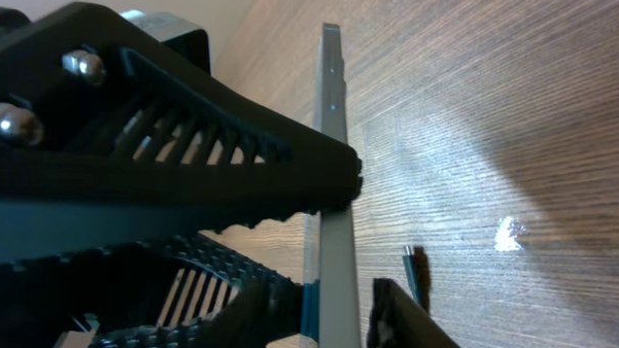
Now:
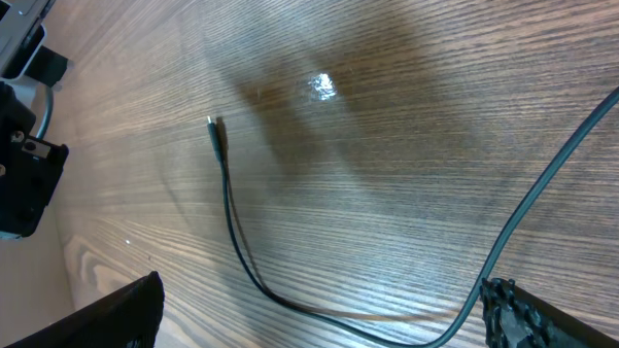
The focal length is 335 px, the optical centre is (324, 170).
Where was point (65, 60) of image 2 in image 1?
moved
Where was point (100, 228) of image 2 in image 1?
hidden
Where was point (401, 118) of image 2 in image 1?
out of view
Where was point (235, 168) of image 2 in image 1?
[442, 322]
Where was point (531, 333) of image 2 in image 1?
on the gripper
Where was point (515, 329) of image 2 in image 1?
on the gripper
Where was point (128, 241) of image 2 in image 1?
out of view
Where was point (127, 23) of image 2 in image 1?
hidden
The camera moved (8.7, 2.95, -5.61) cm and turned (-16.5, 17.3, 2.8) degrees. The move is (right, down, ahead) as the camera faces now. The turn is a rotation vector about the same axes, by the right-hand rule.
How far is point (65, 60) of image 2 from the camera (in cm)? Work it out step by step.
In image 1: it moved, so can't triangulate
Depth ≈ 22.3 cm
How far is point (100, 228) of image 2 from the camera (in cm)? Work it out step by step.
In image 1: hidden, so can't triangulate
Depth ≈ 54.7 cm
